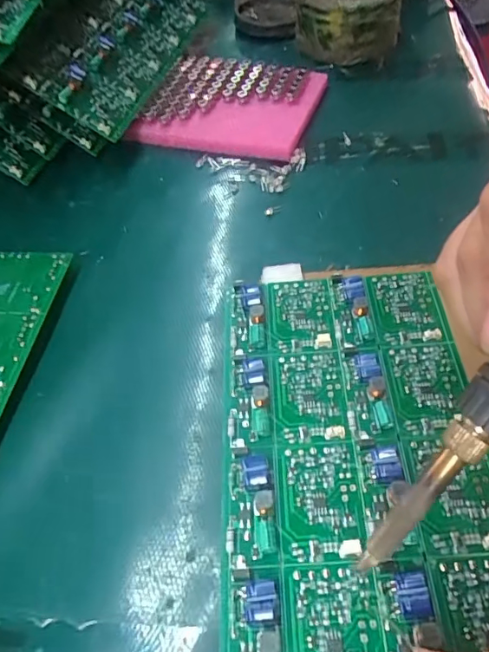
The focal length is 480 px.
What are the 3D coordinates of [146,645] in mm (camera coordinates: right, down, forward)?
(-35, 114, 172)

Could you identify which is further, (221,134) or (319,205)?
(221,134)

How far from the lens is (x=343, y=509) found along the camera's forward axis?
0.594 feet

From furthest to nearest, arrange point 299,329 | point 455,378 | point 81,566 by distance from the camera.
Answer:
point 299,329, point 455,378, point 81,566

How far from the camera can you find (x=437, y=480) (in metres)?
0.147

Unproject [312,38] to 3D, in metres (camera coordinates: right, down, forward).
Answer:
(0.056, -0.236, 0.399)

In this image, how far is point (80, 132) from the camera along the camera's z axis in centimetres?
34.2

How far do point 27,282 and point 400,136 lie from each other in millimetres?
266

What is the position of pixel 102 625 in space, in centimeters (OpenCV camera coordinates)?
(-5.1, 10.9, 17.7)

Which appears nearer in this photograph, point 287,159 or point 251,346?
point 251,346

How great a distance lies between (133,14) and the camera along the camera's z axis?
0.384 meters

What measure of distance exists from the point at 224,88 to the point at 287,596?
0.339 meters

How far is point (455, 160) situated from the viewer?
318 mm

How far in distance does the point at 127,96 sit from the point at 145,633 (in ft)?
1.081

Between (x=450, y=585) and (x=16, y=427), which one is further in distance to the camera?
(x=16, y=427)

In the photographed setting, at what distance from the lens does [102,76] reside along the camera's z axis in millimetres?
347

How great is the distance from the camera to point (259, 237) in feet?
0.971

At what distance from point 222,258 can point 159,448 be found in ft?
0.391

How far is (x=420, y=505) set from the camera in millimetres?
149

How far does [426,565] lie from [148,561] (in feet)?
0.342

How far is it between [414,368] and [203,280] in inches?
4.98

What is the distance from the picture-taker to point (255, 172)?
33.0 cm

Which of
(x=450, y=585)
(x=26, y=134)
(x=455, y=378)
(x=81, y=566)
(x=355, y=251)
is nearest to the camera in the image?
(x=450, y=585)
